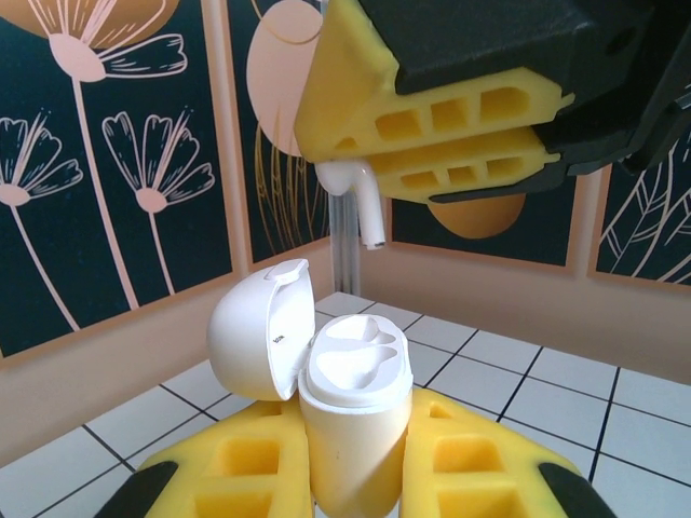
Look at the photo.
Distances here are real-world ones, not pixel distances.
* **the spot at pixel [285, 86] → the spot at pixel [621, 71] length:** 68.4 cm
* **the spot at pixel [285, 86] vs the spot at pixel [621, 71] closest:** the spot at pixel [621, 71]
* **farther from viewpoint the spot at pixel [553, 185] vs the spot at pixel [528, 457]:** the spot at pixel [553, 185]
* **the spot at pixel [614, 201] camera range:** 59.7 cm
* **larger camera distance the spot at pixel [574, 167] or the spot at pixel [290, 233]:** the spot at pixel [290, 233]
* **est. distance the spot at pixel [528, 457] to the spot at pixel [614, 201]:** 65.1 cm
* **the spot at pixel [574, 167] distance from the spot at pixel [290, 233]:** 67.7 cm
